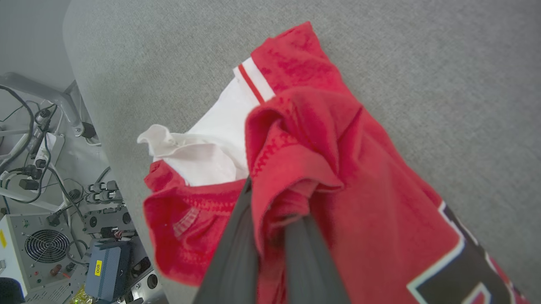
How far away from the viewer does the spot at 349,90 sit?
148 mm

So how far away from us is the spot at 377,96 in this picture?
141 mm

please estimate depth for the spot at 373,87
143 mm

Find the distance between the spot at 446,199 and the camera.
117 mm

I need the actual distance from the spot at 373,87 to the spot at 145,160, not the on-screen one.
215 mm

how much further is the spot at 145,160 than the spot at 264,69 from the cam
67 mm

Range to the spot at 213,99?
185 mm

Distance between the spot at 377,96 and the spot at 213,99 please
133 mm

